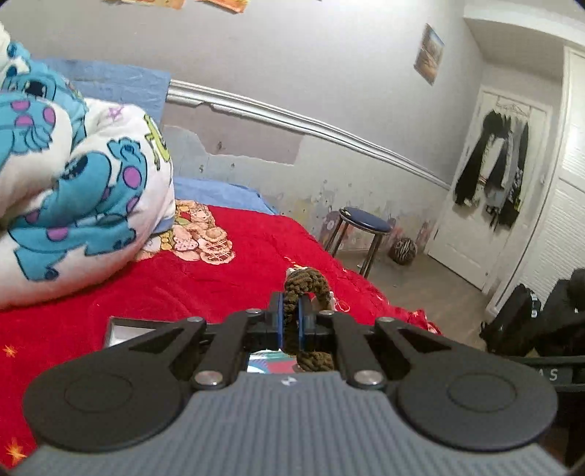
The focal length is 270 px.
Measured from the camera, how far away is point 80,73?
2.141ft

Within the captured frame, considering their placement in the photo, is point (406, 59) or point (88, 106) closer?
point (88, 106)

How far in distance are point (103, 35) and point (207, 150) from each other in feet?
2.359

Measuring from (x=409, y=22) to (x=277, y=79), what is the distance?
1167 mm

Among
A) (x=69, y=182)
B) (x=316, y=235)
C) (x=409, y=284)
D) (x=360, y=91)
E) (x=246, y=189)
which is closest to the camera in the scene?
(x=69, y=182)

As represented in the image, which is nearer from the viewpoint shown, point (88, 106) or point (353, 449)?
point (353, 449)

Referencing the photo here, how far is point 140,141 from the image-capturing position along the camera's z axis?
38.9 centimetres

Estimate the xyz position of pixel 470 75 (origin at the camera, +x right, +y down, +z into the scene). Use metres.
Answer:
(1.803, -1.628, 1.949)

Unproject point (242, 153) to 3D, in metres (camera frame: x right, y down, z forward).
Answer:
(-0.237, -0.398, 1.228)

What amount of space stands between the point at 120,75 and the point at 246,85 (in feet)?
1.838

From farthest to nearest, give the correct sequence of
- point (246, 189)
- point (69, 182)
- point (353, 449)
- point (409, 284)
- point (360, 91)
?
point (409, 284) > point (360, 91) > point (246, 189) > point (69, 182) > point (353, 449)

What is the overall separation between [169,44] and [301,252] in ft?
3.144

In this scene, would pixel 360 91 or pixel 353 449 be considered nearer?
pixel 353 449

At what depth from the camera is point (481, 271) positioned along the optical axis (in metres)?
2.323

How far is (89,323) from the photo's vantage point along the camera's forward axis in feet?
0.937

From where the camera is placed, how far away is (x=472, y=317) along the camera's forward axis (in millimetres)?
1752

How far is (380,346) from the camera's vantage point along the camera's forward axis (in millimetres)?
85

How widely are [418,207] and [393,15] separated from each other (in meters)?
1.694

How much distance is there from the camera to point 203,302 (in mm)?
420

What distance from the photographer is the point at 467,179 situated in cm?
235.9

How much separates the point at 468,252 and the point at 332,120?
209.2 cm

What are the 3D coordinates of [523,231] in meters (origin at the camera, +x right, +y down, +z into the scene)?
(2.214, -0.050, 1.923)

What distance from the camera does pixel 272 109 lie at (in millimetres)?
1199
